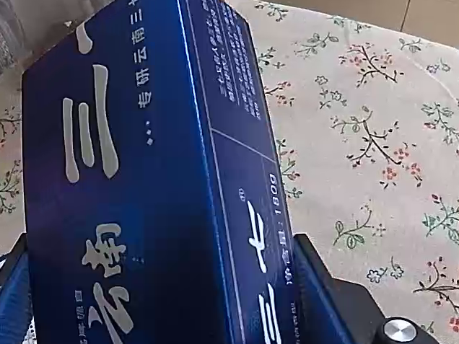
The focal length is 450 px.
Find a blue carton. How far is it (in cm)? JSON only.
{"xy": [164, 297], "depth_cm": 7.6}
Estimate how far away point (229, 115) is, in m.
0.091
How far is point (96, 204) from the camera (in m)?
0.092
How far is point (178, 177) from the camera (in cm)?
8.2
